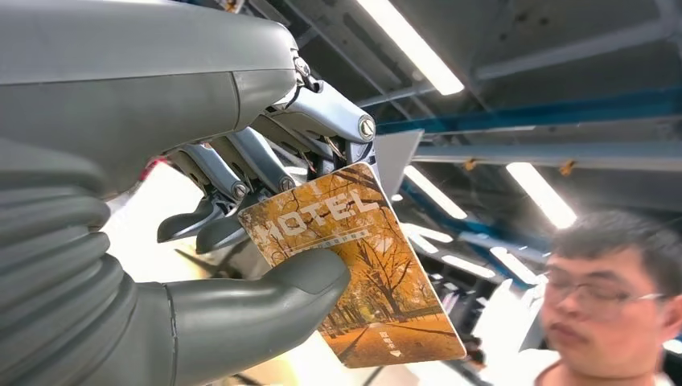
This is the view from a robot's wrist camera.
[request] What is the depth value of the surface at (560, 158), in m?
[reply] About 2.54 m from the camera.
